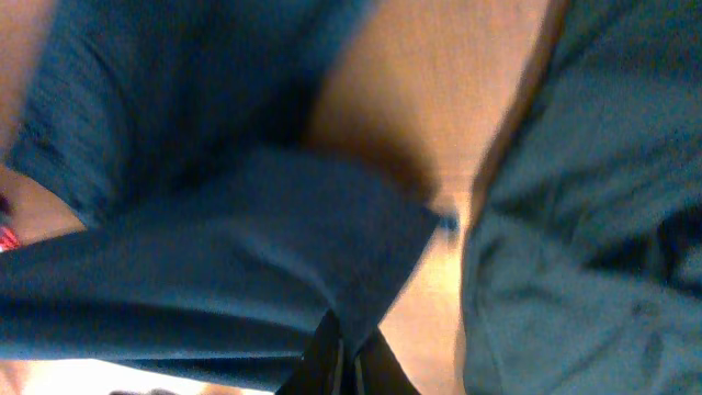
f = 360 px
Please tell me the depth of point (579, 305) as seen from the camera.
It's roughly 0.304 m from the lens.
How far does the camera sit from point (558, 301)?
0.307 m from the camera.
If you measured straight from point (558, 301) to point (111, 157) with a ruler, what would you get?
It comes to 0.470 m.
